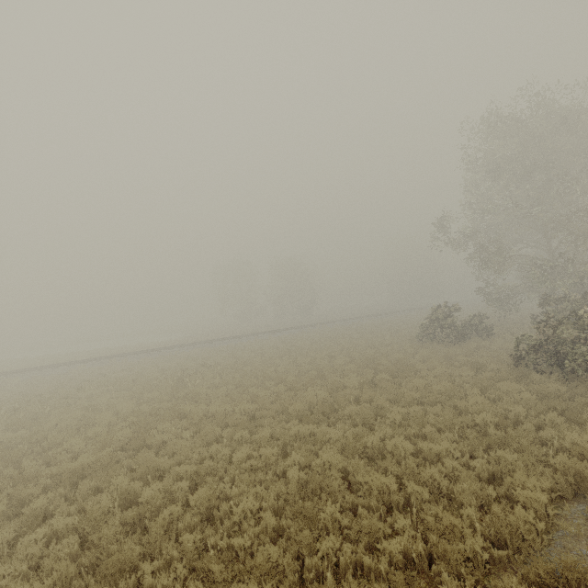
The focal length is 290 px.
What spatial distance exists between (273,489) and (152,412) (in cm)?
794

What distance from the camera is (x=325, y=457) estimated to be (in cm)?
746

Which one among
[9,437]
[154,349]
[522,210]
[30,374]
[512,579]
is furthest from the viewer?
[154,349]

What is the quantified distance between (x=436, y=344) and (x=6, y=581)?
21683 millimetres

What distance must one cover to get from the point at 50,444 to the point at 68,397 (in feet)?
20.6

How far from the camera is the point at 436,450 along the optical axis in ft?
26.5

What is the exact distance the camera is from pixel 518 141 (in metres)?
21.4

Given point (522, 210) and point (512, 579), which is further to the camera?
point (522, 210)

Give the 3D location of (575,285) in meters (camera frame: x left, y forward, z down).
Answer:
(-18.00, 18.80, -0.56)

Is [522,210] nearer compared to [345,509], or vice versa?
[345,509]

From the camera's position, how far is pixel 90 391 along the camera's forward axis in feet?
55.7

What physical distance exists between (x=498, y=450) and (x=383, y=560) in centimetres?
416

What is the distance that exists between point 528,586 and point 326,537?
3026 mm

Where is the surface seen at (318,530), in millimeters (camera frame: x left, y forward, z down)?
(-466, 5625, 4526)

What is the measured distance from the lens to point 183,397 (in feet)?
48.5

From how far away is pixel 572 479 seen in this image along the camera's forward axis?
6059 millimetres

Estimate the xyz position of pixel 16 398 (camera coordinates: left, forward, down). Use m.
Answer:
(16.65, 17.67, 6.27)

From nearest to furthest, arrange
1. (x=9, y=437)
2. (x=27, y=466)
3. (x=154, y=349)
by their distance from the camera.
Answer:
(x=27, y=466) → (x=9, y=437) → (x=154, y=349)

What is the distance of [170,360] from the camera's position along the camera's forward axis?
26.3 meters

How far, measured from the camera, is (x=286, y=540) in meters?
5.73

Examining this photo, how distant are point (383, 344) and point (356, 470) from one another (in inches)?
696

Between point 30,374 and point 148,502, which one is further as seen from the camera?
point 30,374

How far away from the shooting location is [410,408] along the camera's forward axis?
10.3m
